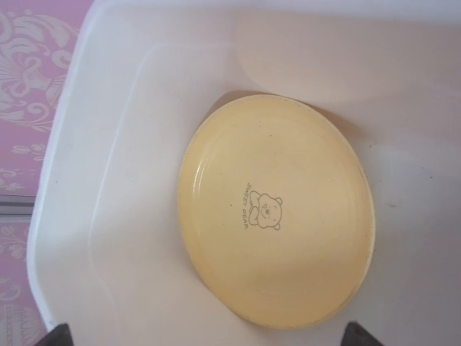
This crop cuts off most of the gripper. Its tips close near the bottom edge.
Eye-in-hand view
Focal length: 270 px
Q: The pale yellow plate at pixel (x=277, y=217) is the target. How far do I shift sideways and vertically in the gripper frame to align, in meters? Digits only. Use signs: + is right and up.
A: (+0.069, -0.052)
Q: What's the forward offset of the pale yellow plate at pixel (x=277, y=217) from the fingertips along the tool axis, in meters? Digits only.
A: 0.150
